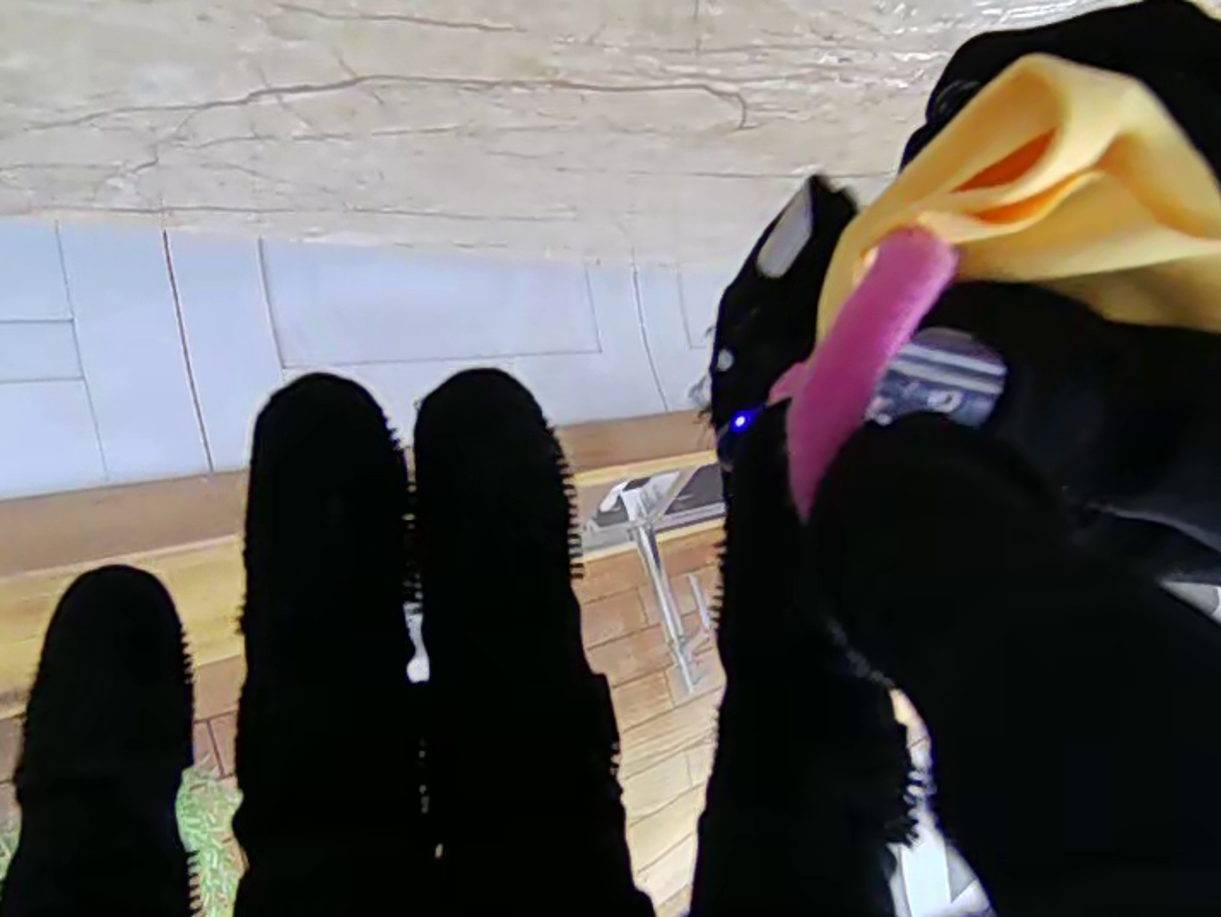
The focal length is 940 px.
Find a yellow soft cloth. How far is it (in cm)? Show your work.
Pixel: (1066, 185)
Opposite edges: (1121, 76), (1121, 320)
Apparent size = 320 - 76 = 244 px
Physical size ~ 2.9 cm
Depth = focal length * physical size / apparent size = 940 * 2.9 / 244 = 11.2 cm
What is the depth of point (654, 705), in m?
0.610
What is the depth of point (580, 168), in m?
0.412
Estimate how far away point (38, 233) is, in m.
0.403
